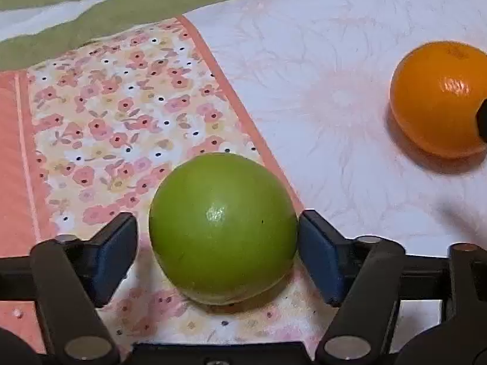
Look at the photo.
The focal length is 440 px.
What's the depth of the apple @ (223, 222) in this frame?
It's 12.8cm away.

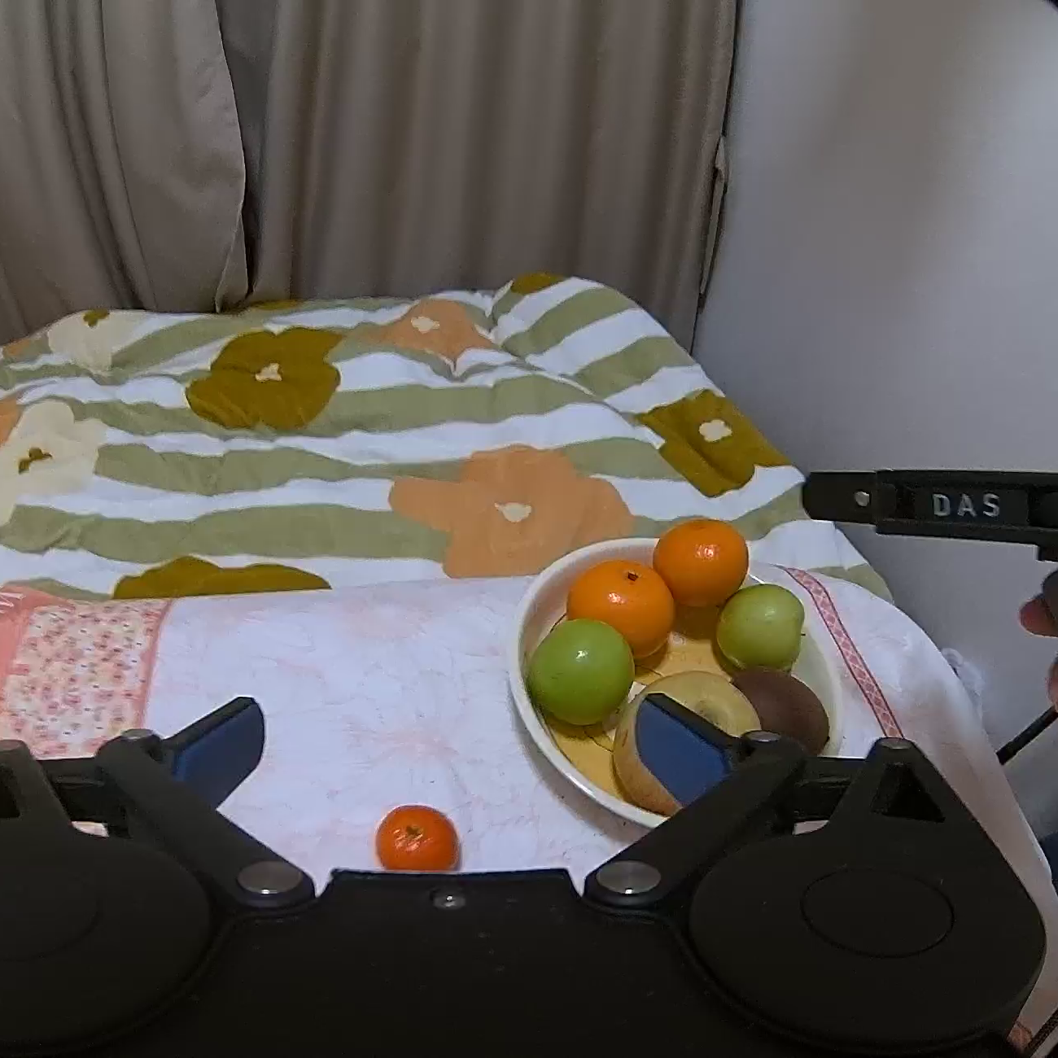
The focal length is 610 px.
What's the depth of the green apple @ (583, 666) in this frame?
It's 28.9cm away.

